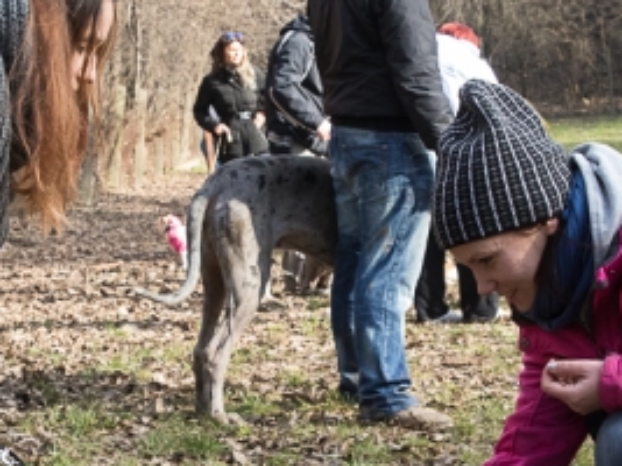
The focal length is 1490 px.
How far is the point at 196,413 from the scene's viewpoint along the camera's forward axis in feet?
25.9

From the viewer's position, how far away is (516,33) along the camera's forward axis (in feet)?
180

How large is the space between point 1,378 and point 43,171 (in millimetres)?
5833

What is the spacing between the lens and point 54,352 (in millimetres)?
9913

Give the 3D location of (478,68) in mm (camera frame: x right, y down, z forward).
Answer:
(1021, -1000, 9207)

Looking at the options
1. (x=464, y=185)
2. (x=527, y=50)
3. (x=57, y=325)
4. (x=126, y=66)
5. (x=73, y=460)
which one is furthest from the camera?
(x=527, y=50)

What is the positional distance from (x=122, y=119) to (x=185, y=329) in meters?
15.1

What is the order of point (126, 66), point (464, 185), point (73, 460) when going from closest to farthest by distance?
point (464, 185)
point (73, 460)
point (126, 66)

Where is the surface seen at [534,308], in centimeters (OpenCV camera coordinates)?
(53, 18, 356)

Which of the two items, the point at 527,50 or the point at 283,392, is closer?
the point at 283,392

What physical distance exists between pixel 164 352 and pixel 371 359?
256cm

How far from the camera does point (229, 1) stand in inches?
1117

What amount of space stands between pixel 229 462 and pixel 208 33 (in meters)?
23.8

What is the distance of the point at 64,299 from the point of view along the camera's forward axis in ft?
40.8

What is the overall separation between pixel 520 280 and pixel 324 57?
462 cm

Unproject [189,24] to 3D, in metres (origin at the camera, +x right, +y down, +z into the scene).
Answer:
(-2.40, -4.11, 29.57)

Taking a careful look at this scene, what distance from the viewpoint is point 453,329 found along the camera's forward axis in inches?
411

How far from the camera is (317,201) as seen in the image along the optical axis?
8.07m

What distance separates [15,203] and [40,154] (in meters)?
0.27

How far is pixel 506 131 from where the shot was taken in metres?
3.36

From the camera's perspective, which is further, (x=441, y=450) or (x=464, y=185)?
(x=441, y=450)

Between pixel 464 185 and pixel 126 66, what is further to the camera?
pixel 126 66

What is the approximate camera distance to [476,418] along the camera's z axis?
7687 millimetres
